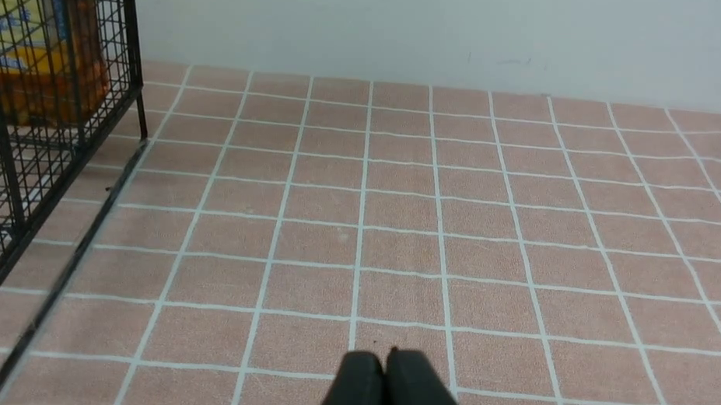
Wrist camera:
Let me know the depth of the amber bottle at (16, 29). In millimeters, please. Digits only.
400
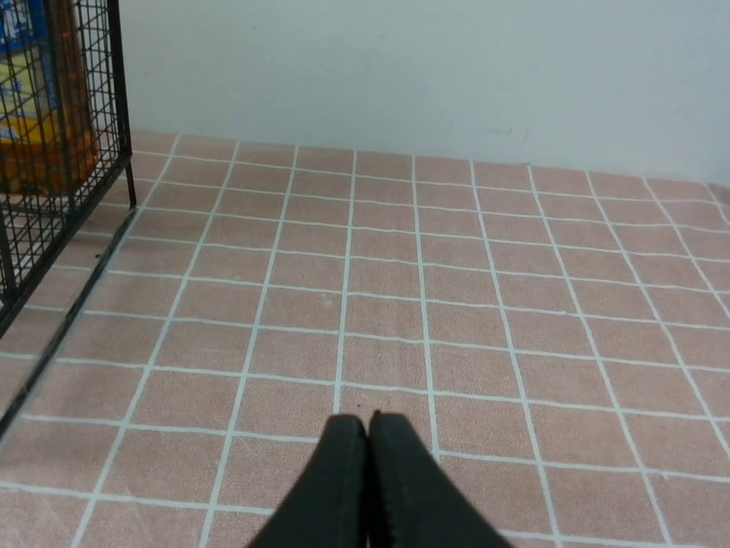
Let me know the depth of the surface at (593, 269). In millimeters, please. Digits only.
470
